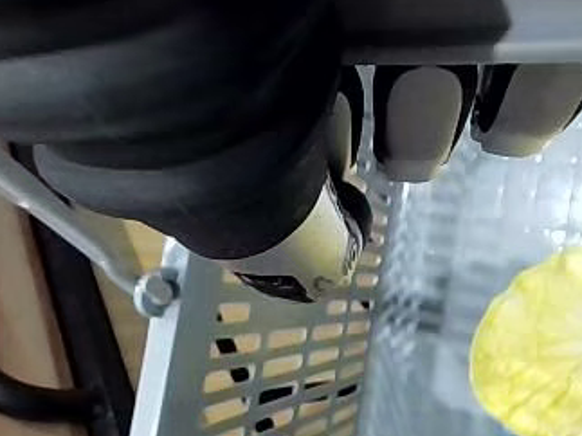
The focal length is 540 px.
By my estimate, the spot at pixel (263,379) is 27.0 cm from the camera.
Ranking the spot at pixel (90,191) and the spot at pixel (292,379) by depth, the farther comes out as the spot at pixel (292,379).
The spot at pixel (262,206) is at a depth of 7.1 cm.
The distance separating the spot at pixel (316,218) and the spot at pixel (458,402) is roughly 27.0 cm.
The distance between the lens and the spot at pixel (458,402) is 31.3 cm.
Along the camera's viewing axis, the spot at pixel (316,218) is 8.4 cm out.
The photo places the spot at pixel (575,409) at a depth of 25.3 cm.
